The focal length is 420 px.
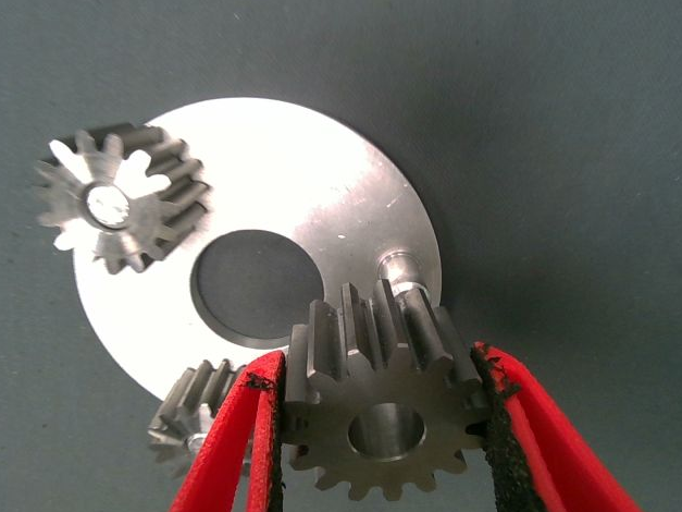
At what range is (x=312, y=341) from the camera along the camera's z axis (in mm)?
84

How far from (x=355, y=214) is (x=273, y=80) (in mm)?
52

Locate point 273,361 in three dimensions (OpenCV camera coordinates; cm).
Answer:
(-1.4, 2.2, 8.6)

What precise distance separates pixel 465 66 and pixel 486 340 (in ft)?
0.343

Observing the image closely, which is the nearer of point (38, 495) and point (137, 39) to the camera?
point (137, 39)

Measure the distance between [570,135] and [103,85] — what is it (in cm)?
16.0

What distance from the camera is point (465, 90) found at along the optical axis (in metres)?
0.138

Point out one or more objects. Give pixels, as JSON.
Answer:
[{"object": "small gear", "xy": [382, 403]}]

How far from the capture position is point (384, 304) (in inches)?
3.49

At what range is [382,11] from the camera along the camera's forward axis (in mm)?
130

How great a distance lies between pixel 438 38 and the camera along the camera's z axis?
0.436 ft

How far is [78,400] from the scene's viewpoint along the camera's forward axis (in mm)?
187

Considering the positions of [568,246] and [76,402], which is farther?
[76,402]

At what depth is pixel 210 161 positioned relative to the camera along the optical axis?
0.140 metres

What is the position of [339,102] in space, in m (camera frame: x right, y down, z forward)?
(0.000, -0.051, 0.139)

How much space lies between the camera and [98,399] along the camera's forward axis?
18.6 centimetres

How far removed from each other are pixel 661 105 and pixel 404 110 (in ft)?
0.292

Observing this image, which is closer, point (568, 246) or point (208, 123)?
point (208, 123)
